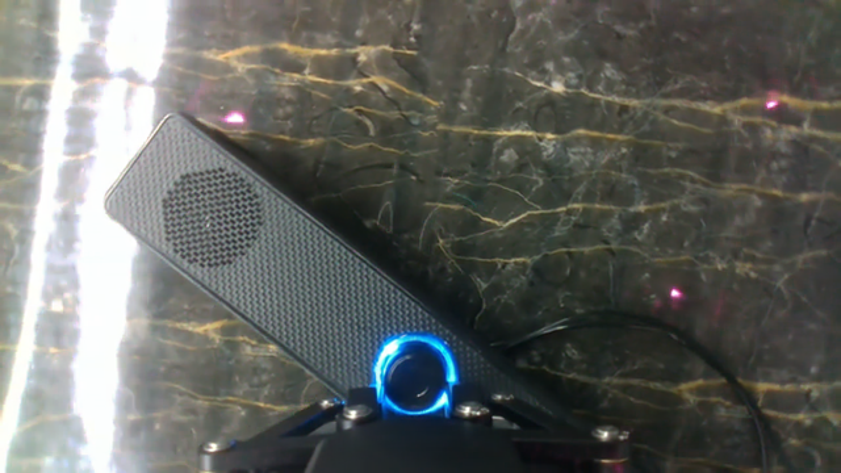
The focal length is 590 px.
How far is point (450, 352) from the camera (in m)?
0.26
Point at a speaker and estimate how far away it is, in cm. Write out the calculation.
Location: (197, 199)
Opposite edges: (292, 358), (370, 260)
Size in the image = sqrt((370 - 292)^2 + (358 - 260)^2) = 125 px
Actual size ≈ 5.6 cm
Distance = focal length * actual size / size in the image = 590 * 5.6 / 125 = 26.4 cm
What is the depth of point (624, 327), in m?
0.32
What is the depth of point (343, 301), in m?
0.26
